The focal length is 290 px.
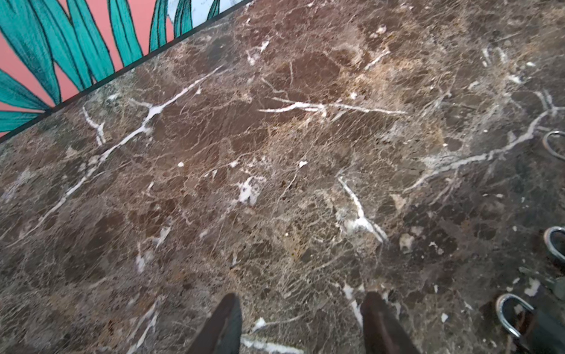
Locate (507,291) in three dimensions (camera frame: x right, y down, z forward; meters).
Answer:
(0.186, 0.087, 0.238)

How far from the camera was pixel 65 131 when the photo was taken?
0.37 meters

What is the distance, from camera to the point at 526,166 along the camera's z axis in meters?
0.27

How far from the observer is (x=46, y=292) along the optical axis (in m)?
0.30

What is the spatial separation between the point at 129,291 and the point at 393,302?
0.776 feet

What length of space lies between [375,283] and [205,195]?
0.18 metres

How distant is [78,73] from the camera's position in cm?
40.2

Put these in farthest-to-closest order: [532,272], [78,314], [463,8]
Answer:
[463,8]
[78,314]
[532,272]

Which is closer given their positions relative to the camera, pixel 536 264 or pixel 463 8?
pixel 536 264

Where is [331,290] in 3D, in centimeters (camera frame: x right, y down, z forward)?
(4.3, 9.1, 26.0)

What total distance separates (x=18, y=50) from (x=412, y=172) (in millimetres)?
471

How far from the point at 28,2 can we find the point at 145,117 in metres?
0.17

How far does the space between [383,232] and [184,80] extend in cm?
29.6

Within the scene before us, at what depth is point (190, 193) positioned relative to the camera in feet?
1.03

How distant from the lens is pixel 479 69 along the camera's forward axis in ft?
1.04

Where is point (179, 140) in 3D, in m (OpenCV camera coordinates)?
(-0.120, -0.042, 0.341)

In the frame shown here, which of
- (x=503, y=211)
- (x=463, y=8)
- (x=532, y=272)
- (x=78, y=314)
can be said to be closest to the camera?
(x=532, y=272)

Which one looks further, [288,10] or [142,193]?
[288,10]

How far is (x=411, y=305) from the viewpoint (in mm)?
246

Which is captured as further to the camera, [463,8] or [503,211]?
[463,8]

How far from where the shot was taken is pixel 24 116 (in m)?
0.41

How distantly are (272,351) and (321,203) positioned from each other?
12.3 centimetres

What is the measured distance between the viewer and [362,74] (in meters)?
0.34
